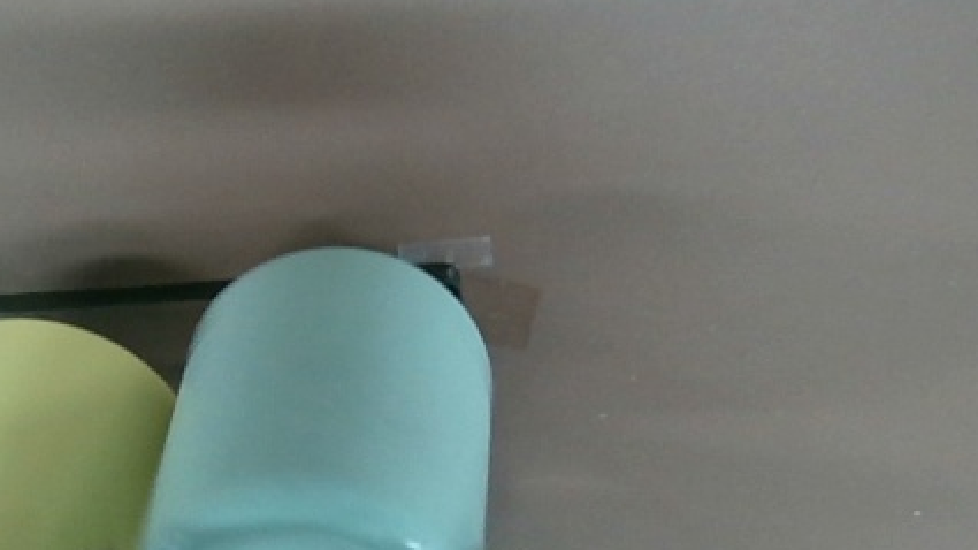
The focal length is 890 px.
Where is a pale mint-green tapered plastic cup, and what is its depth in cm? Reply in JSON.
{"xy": [314, 535], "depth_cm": 13.3}
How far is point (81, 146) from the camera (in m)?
0.28
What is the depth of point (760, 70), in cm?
26.4
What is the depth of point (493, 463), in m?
0.32
